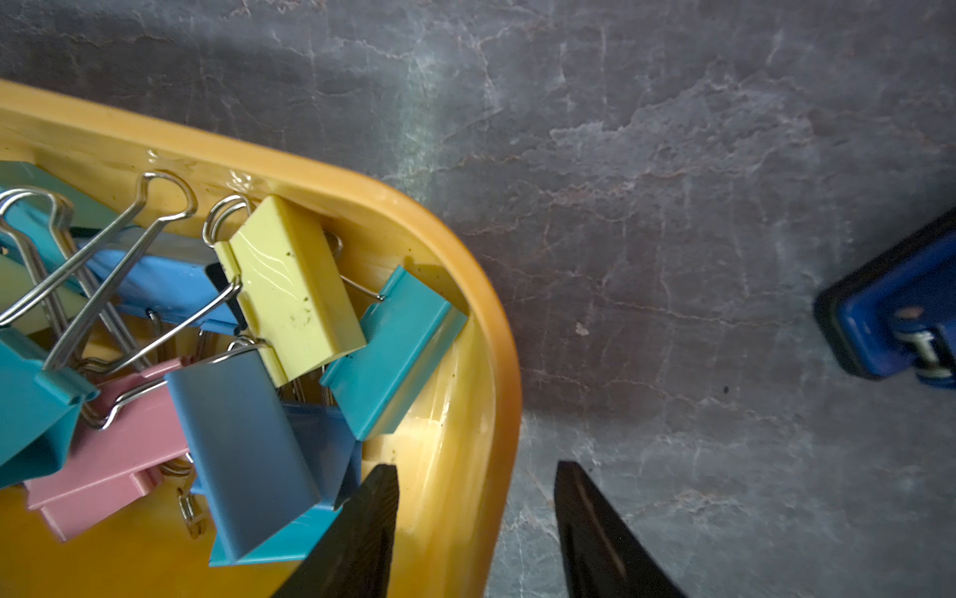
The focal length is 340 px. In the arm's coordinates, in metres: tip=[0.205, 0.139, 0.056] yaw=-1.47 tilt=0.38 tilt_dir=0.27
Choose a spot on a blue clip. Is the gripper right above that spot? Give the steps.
Blue clip: pixel (413, 325)
Where the gripper would land: (473, 486)
Offset right in the image ≈ -0.023 m
Offset up in the image ≈ 0.040 m
Image right, in the arm's axes = (cos(yaw), sin(yaw)) = (cos(-1.47), sin(-1.47)) = (0.101, -0.995)
Image up, in the arm's axes = (-sin(yaw), cos(yaw)) = (0.995, 0.101)
Move = offset right × image right + offset up × image up = -0.023 × (0.101, -0.995) + 0.040 × (0.995, 0.101) = (0.037, 0.027) m
Goal = tip + move = (0.205, 0.139) + (0.037, 0.027) = (0.242, 0.166) m
Length of the move = √(0.037² + 0.027²) = 0.046 m
Lined up (within 0.02 m)? 0.046 ≥ 0.02, so no
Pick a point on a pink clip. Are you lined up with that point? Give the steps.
Pink clip: pixel (107, 474)
Where the gripper would land: (473, 486)
Offset right in the image ≈ -0.122 m
Offset up in the image ≈ -0.006 m (measured parallel to the ground, though from here the point appears above the landing spot)
Image right, in the arm's axes = (cos(yaw), sin(yaw)) = (cos(-1.47), sin(-1.47)) = (0.101, -0.995)
Image up, in the arm's axes = (-sin(yaw), cos(yaw)) = (0.995, 0.101)
Move = offset right × image right + offset up × image up = -0.122 × (0.101, -0.995) + (-0.006) × (0.995, 0.101) = (-0.018, 0.121) m
Goal = tip + move = (0.205, 0.139) + (-0.018, 0.121) = (0.187, 0.260) m
Length of the move = √((-0.018)² + 0.121²) = 0.122 m
Lined up (within 0.02 m)? 0.122 ≥ 0.02, so no
